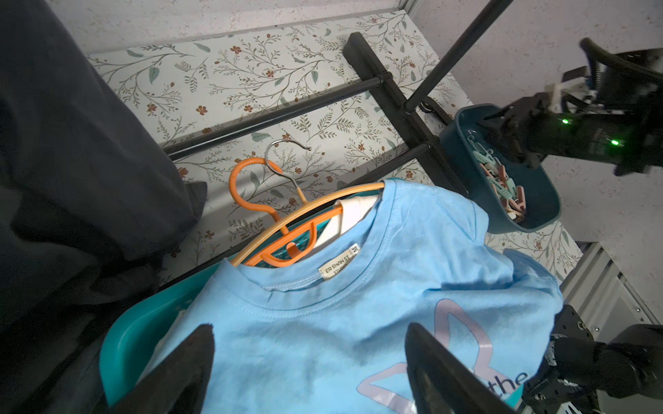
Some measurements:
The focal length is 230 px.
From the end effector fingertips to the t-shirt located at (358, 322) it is 12.8 centimetres.
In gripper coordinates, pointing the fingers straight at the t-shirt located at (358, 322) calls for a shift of 3.9 centimetres to the right and 9.4 centimetres down.
